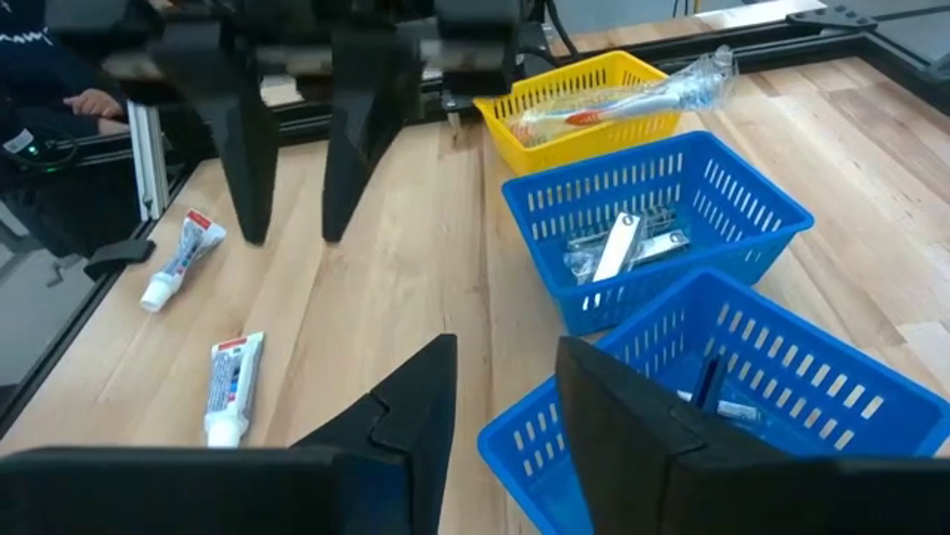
Suppose both were swapped for identical balls at the same spots. Which ball would appear tinier, the white toothpaste tube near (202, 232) or the white cap near (226, 430)?
the white toothpaste tube
If the white toothpaste tube were knocked straight sideways toward the farther of the photo's left and right edges, which edge would it head for, right or left?
right
